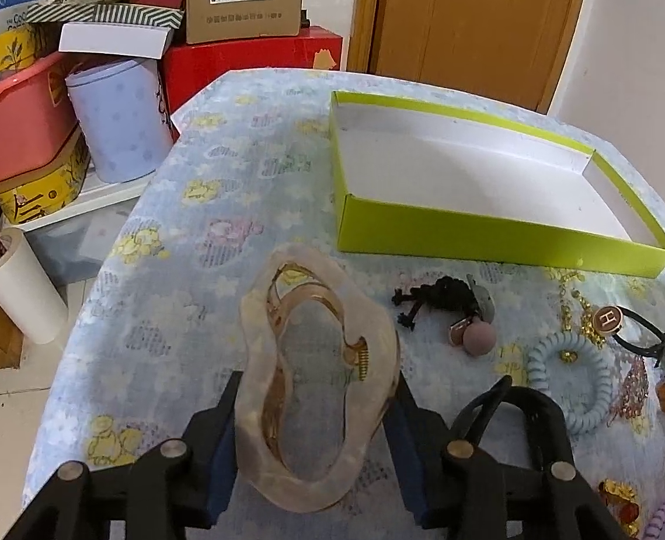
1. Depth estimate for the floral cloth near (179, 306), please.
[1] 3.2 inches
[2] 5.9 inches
[2]
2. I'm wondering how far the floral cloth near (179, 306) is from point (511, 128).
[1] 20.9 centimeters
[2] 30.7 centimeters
[2]
